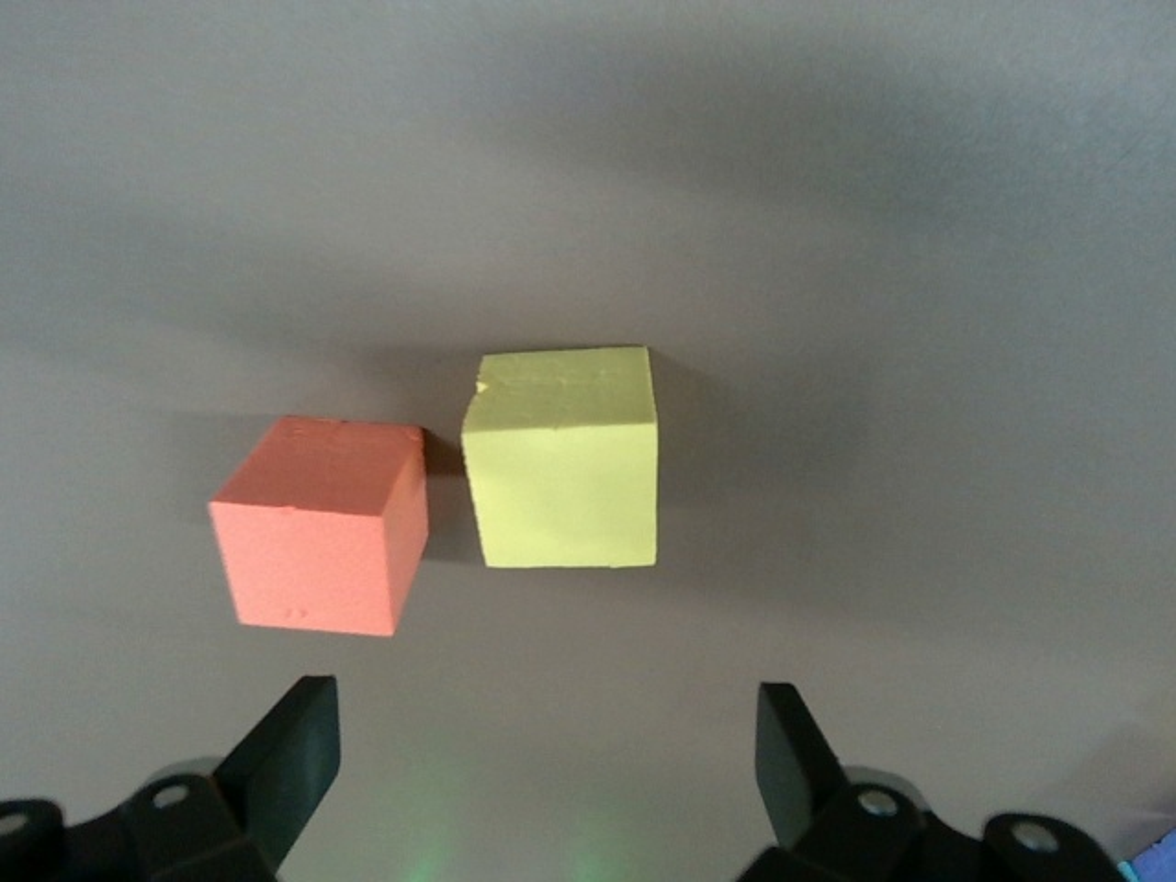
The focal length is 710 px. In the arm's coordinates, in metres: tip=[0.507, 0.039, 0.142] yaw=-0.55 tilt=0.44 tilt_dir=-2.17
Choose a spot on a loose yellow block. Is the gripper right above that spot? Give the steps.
Loose yellow block: at (561, 458)
Spot straight below the gripper: (566, 501)
Gap right in the image ≈ -0.001 m
Gap up in the image ≈ 0.017 m
Image right, in the arm's axes = (cos(yaw), sin(yaw)) = (cos(-0.55), sin(-0.55)) = (0.853, -0.523)
Image up, in the arm's axes = (-sin(yaw), cos(yaw)) = (0.523, 0.853)
Move = gap right × image right + gap up × image up = -0.001 × (0.853, -0.523) + 0.017 × (0.523, 0.853) = (0.008, 0.015) m
Goal = tip + move = (0.507, 0.039) + (0.008, 0.015) = (0.515, 0.054) m
Distance to move = √(0.008² + 0.015²) = 0.017 m
Lined up (within 0.02 m)? 0.017 < 0.02, so yes
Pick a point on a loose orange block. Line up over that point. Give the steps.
Loose orange block: at (322, 524)
Spot straight below the gripper: (566, 501)
Gap right in the image ≈ -0.085 m
Gap up in the image ≈ -0.009 m
Image right, in the arm's axes = (cos(yaw), sin(yaw)) = (cos(-0.55), sin(-0.55)) = (0.853, -0.523)
Image up, in the arm's axes = (-sin(yaw), cos(yaw)) = (0.523, 0.853)
Move = gap right × image right + gap up × image up = -0.085 × (0.853, -0.523) + (-0.009) × (0.523, 0.853) = (-0.077, 0.037) m
Goal = tip + move = (0.507, 0.039) + (-0.077, 0.037) = (0.430, 0.076) m
Distance to move = √((-0.077)² + 0.037²) = 0.085 m
Already lined up (within 0.02 m)? 0.085 ≥ 0.02, so no
